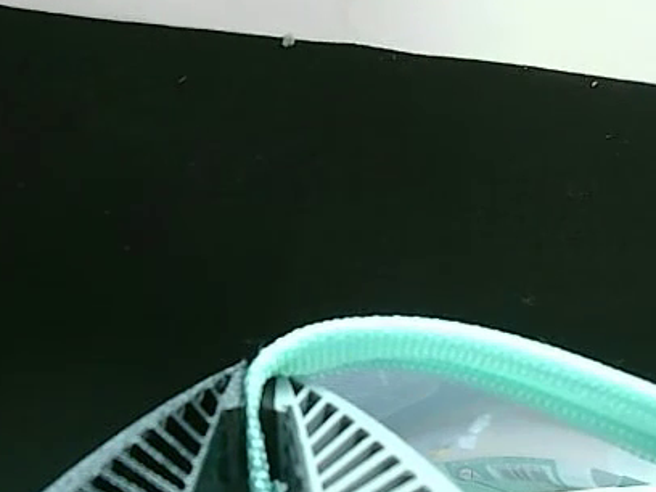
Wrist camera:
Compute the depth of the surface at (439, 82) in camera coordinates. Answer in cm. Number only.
36.0
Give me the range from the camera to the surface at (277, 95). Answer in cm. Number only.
35.7
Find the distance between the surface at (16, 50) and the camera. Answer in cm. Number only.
36.5
